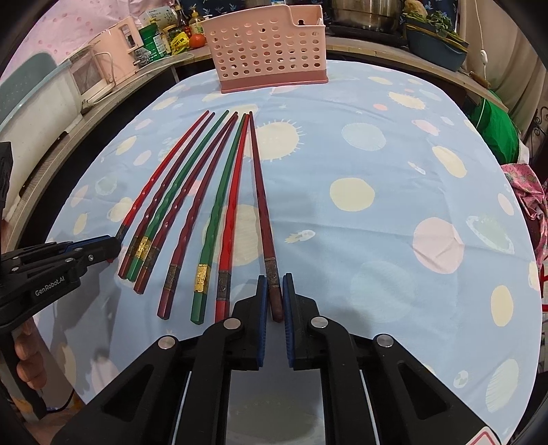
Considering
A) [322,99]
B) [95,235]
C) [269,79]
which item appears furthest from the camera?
[269,79]

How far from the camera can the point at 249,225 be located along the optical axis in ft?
0.50

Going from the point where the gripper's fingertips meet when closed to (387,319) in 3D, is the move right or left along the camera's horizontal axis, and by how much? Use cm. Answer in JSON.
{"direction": "right", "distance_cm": 6.5}

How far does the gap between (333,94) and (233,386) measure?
0.34 m

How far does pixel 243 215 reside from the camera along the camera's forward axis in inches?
6.22

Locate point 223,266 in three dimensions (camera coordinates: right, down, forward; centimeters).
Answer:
(-3.5, 2.4, 13.6)

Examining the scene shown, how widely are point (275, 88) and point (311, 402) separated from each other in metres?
0.36

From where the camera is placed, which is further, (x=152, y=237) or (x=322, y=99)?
(x=322, y=99)

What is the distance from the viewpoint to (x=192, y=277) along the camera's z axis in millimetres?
137

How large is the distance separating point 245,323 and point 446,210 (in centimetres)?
17.1

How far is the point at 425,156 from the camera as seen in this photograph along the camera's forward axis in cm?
16.6

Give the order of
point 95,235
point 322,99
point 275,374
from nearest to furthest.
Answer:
point 275,374 < point 95,235 < point 322,99

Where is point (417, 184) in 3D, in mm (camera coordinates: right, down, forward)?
(121, -39, 149)

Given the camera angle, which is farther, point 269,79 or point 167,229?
point 269,79

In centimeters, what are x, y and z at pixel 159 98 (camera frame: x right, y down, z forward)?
(-27.5, -31.1, 37.5)

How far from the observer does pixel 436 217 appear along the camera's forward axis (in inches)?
5.17

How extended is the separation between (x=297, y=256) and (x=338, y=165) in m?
0.09

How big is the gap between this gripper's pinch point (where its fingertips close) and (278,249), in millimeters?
26

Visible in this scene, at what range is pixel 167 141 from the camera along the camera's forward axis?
0.24 metres

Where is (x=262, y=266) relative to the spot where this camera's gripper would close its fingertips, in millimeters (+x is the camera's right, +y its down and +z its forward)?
(-10, -13, 6)

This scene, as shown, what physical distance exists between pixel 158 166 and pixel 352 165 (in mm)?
209

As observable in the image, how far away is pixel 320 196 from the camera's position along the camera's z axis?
156mm

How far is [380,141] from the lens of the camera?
18.1cm

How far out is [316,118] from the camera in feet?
0.70

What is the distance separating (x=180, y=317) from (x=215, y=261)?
0.05 metres

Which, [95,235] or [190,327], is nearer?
[190,327]

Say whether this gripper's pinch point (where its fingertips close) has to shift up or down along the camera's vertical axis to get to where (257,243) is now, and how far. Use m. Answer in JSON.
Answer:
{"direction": "up", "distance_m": 0.027}
